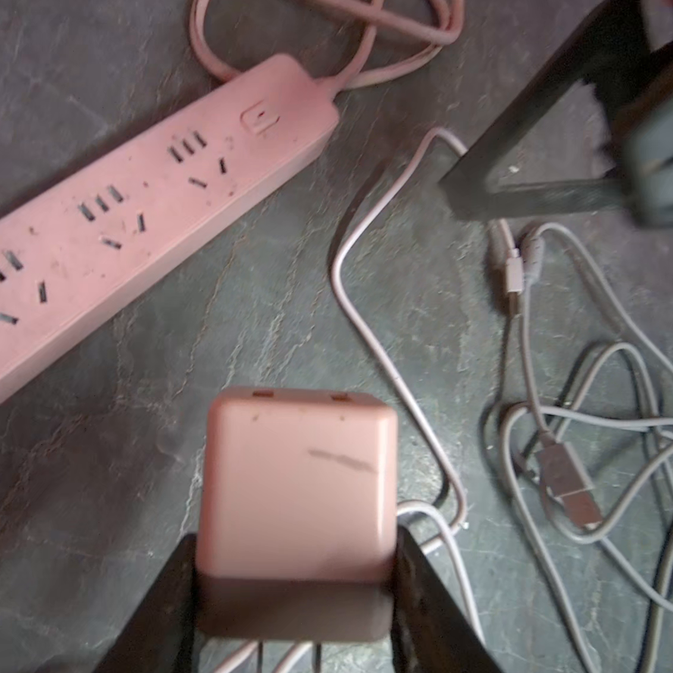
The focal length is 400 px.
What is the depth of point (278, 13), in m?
0.24
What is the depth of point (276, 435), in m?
0.08
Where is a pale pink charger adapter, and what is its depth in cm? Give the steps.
Position in the image: (299, 472)
Edges: (201, 510), (396, 518)
Size in pixels = sqrt((396 - 201)^2 + (518 - 510)^2) = 195 px
Actual size ≈ 3.8 cm
Distance = focal length * actual size / size in pixels = 400 * 3.8 / 195 = 7.8 cm
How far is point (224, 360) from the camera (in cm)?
17.9
